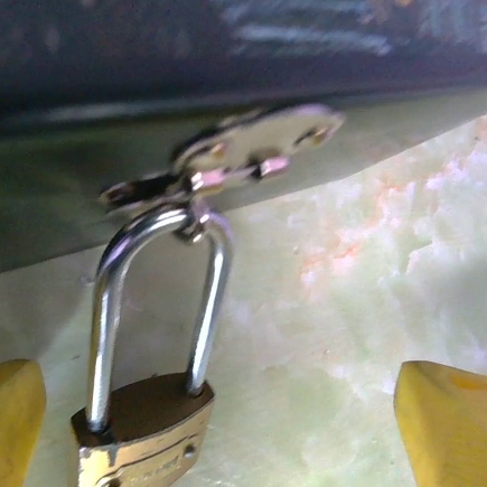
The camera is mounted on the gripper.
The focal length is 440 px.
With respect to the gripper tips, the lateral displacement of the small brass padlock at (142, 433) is 1.4cm left.
